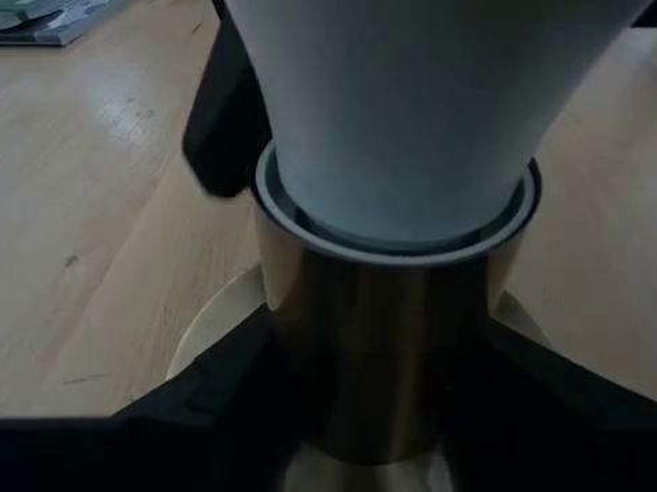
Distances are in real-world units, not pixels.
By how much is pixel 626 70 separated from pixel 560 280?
0.570 feet

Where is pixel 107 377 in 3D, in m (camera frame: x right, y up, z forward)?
(-0.060, -0.036, 0.118)

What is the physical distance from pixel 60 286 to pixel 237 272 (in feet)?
0.188

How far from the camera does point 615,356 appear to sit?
118 millimetres

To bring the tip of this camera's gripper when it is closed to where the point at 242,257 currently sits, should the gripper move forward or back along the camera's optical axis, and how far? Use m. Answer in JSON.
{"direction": "forward", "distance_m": 0.041}

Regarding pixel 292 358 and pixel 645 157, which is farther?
pixel 645 157

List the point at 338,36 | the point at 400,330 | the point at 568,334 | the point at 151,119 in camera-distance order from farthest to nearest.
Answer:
the point at 151,119
the point at 568,334
the point at 400,330
the point at 338,36

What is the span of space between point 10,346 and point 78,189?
0.252 feet

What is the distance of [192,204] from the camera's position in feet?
0.564

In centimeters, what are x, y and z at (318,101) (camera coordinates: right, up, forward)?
(-0.1, 1.6, 4.9)

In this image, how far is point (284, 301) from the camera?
0.071 meters

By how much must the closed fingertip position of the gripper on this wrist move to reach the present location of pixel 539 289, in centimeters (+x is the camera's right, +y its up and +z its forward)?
(5.6, 0.7, 2.7)

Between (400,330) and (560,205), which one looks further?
(560,205)

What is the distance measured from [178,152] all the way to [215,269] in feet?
0.258

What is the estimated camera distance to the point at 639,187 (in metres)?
0.171

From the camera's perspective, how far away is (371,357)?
0.069m

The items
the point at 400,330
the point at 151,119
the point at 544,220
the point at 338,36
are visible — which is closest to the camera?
the point at 338,36

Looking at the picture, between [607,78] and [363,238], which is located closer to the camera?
[363,238]

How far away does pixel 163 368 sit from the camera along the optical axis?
0.394 ft

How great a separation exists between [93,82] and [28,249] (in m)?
0.142

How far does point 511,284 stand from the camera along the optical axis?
0.453 feet

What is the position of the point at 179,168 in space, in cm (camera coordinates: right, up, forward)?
(-6.4, 3.3, 19.0)

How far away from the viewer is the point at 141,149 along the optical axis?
20.2cm

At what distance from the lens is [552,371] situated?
0.234 ft

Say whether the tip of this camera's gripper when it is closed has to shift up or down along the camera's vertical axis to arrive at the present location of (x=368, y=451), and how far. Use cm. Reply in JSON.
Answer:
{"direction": "down", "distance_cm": 2.2}

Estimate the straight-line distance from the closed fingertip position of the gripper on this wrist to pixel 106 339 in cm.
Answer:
7.7

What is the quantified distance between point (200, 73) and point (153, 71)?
0.094 feet
